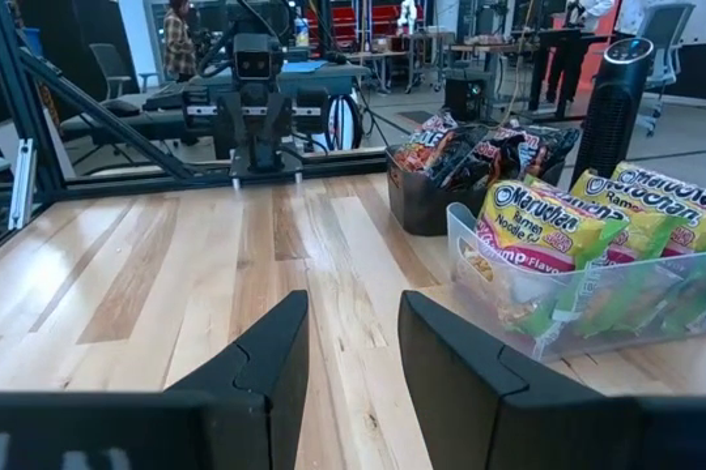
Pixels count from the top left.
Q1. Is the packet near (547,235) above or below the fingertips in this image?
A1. Above.

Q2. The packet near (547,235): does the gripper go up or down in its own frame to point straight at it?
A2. Down.

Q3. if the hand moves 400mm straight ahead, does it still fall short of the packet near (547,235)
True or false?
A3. False.

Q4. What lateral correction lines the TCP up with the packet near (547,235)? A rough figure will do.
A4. 15cm to the right.

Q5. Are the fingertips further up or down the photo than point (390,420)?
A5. Up.

